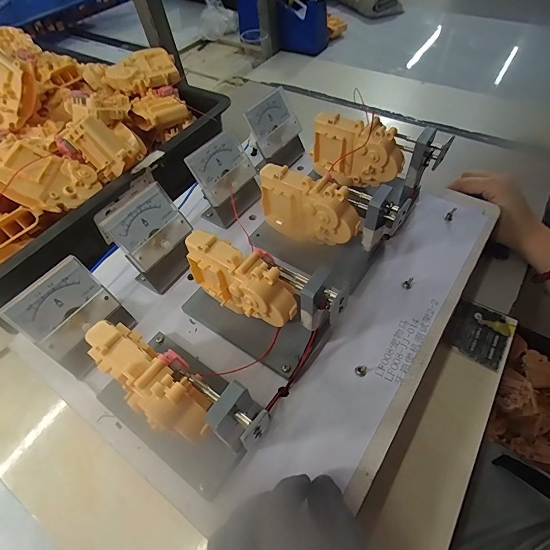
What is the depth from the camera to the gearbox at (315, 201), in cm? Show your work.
Edge pixels: (261, 196), (360, 222)
Physical size parallel to the image plane: about 9.4 cm
Apparent size = sqrt((360 - 261)^2 + (222 - 196)^2) = 102 px
Focal length: about 350 px
Depth = focal length * physical size / apparent size = 350 * 9.4 / 102 = 32.3 cm
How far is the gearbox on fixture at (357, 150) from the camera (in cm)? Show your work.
Edge pixels: (311, 154), (403, 154)
Physical size parallel to the image plane: about 9.6 cm
Apparent size = 403 - 311 = 92 px
Depth = focal length * physical size / apparent size = 350 * 9.6 / 92 = 36.5 cm
